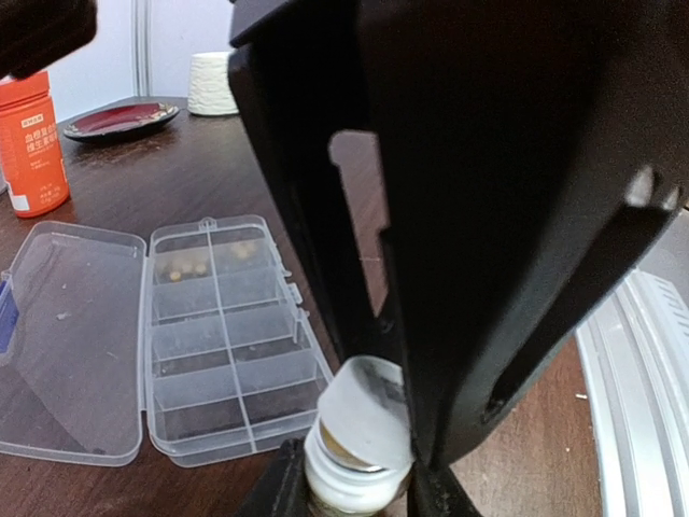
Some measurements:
Query: Along the viewing direction, how far away is pixel (179, 148) in cm?
Result: 33.5 cm
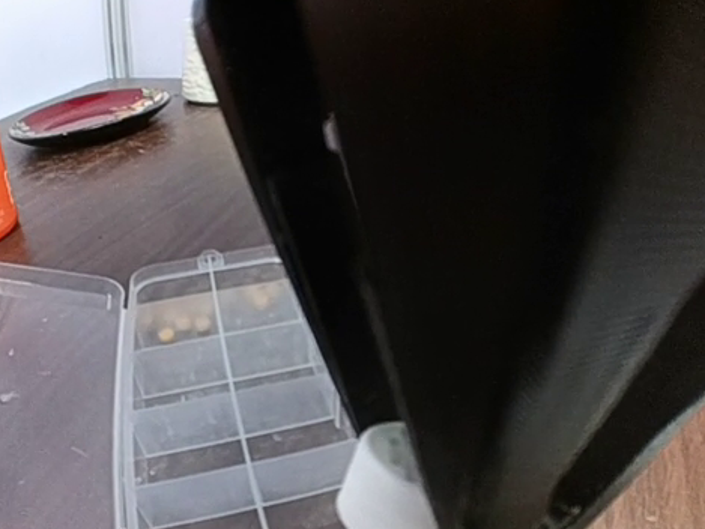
Query: Along the viewing direction, how far away is pixel (163, 155) in cm?
Result: 35.5 cm
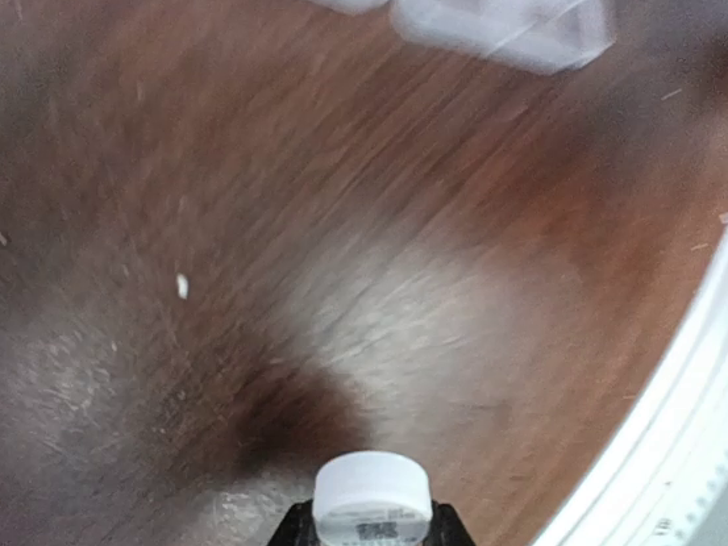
Query: Along the viewing direction, how far away is pixel (656, 520) in cm?
Result: 16.4 cm
